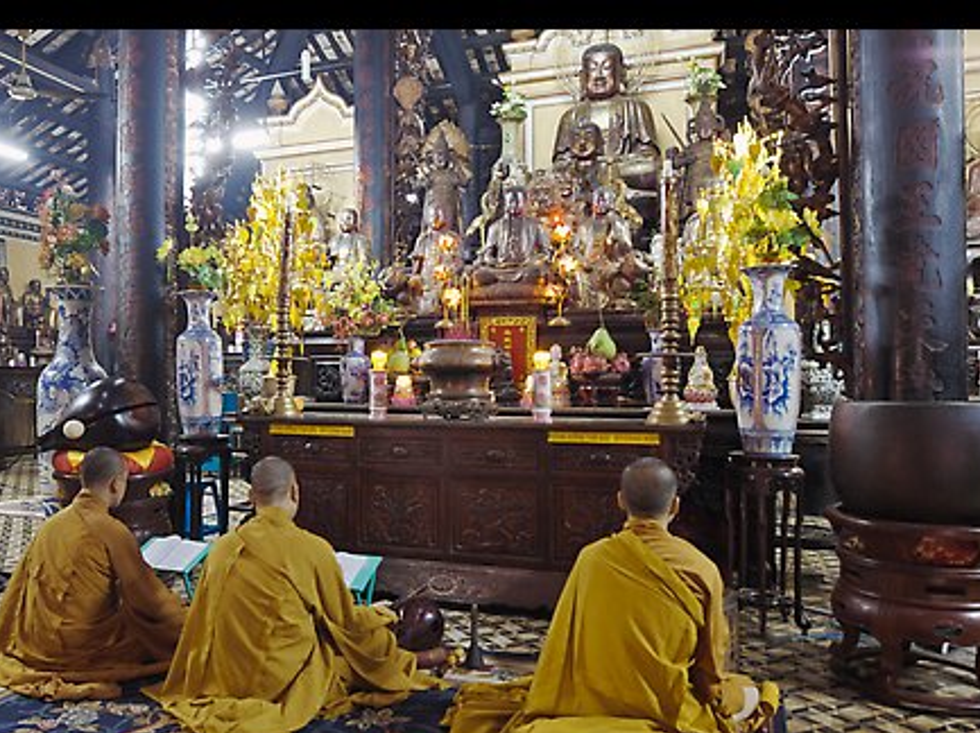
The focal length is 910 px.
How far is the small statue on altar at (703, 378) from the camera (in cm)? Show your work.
Opposite edges: (702, 345), (702, 411)
Actual span ~ 37.3 cm
Span in pixels = 411 - 345 = 66 px
Distance from the camera = focal length * actual span / span in pixels = 910 * 37.3 / 66 = 514.3 cm
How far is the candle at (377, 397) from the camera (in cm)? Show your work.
Opposite edges: (379, 370), (378, 419)
Actual span ~ 27.9 cm
Span in pixels = sqrt((379 - 378)**2 + (419 - 370)**2) = 49 px
Distance from the camera = focal length * actual span / span in pixels = 910 * 27.9 / 49 = 518.1 cm
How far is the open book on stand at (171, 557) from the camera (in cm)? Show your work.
Opposite edges: (141, 550), (205, 556)
Actual span ~ 33.7 cm
Span in pixels = sqrt((205 - 141)**2 + (556 - 550)**2) = 64 px
Distance from the camera = focal length * actual span / span in pixels = 910 * 33.7 / 64 = 479.2 cm
